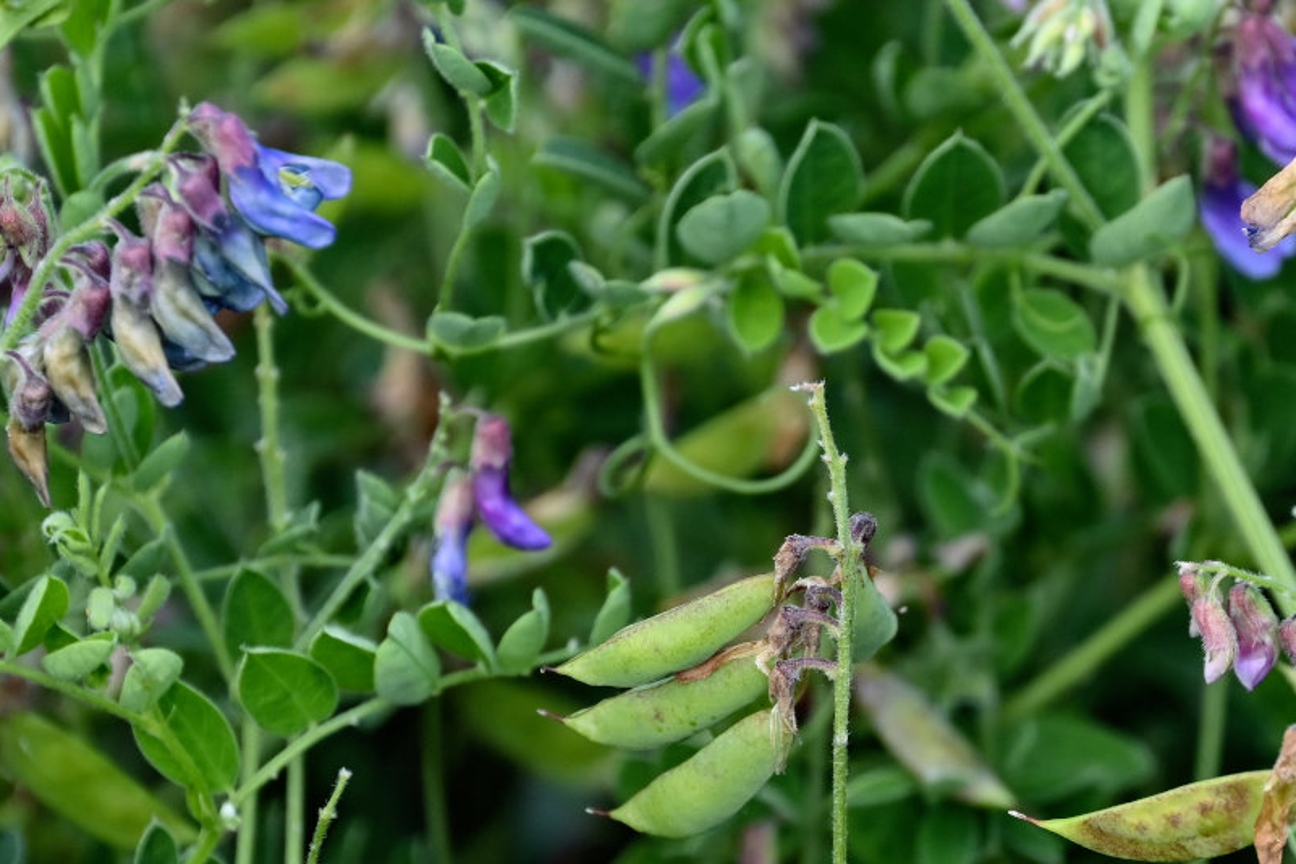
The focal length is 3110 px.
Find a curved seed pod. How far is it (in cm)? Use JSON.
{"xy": [1172, 821], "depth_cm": 28.0}
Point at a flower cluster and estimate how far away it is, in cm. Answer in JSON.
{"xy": [139, 272], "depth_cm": 29.4}
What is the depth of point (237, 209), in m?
0.30
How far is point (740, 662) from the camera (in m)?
0.28
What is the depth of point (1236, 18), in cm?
33.6
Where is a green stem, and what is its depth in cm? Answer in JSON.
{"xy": [838, 801], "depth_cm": 27.8}
